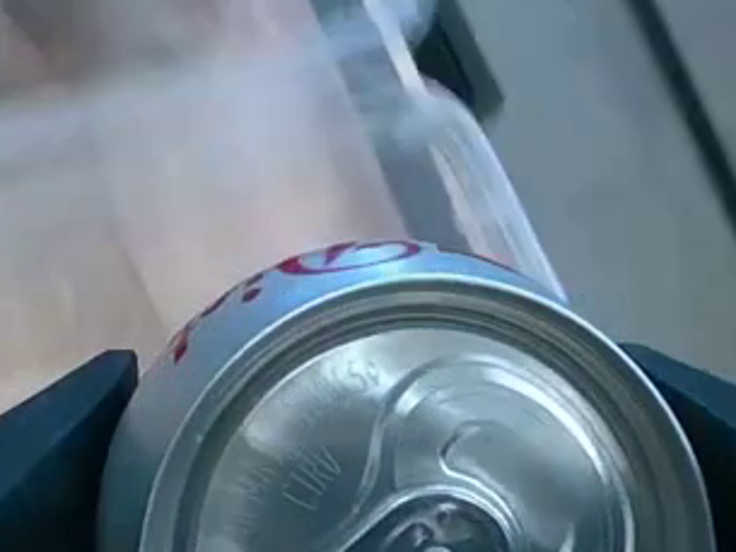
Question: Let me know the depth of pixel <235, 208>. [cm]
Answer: 38.0 cm

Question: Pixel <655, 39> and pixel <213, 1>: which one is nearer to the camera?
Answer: Pixel <213, 1>

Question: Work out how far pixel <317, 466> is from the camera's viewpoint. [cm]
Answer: 8.0 cm

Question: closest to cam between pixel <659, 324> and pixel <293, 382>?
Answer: Pixel <293, 382>

